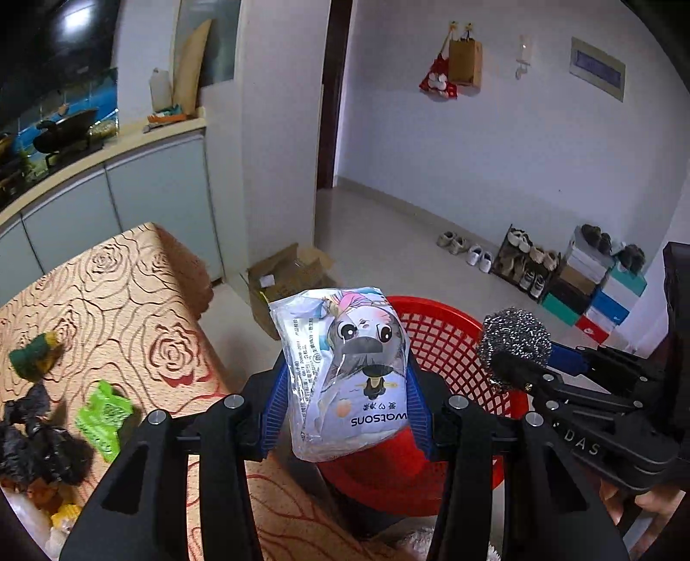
* **the point at (384, 76) distance from viewpoint:** 58.8 in
* **lens-to-point at (463, 165) distance:** 59.9 in
* **sensor-to-point at (238, 321) distance:** 42.1 in
* **the point at (384, 76) to the point at (238, 321) dist:** 74.9 in
* **farther from camera (the point at (372, 332) vs the point at (439, 410)):** the point at (372, 332)
* **estimated 3D distance, the point at (414, 235) to the point at (372, 332):** 68.9 in
* **the point at (414, 235) camera distance:** 68.8 in
